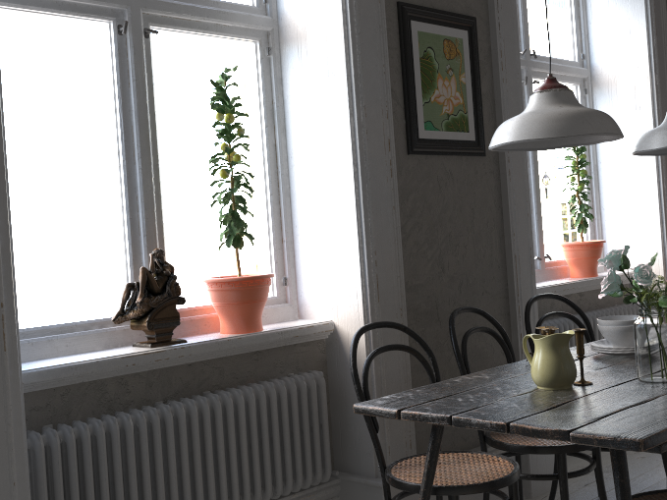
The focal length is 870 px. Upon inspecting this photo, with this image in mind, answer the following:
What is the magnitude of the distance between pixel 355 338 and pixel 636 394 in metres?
0.95

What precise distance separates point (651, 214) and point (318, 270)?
252cm

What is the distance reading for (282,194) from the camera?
3524 millimetres

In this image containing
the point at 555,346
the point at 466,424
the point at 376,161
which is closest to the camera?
the point at 466,424

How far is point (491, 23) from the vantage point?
393 centimetres

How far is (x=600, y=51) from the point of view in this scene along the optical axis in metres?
5.23

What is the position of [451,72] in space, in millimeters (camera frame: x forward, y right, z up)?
(3716, 503, 760)

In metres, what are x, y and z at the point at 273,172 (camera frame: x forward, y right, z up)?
(3.52, -0.24, 0.32)

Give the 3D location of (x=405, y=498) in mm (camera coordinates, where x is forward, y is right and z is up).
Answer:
(3327, 272, -944)

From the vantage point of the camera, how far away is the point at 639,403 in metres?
2.36

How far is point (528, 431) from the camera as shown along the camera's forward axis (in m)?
2.18

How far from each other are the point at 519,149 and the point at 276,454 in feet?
4.46

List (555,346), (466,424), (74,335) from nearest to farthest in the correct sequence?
1. (466,424)
2. (555,346)
3. (74,335)

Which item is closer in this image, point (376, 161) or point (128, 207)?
point (128, 207)

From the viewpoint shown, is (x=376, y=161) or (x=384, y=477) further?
(x=376, y=161)

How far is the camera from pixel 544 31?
38.3 feet

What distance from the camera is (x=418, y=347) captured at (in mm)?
3507

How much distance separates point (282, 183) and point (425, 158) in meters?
0.60

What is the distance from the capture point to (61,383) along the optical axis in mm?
2629

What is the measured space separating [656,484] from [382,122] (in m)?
2.12

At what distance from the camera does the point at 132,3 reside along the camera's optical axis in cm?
305

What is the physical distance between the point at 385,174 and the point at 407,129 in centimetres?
25
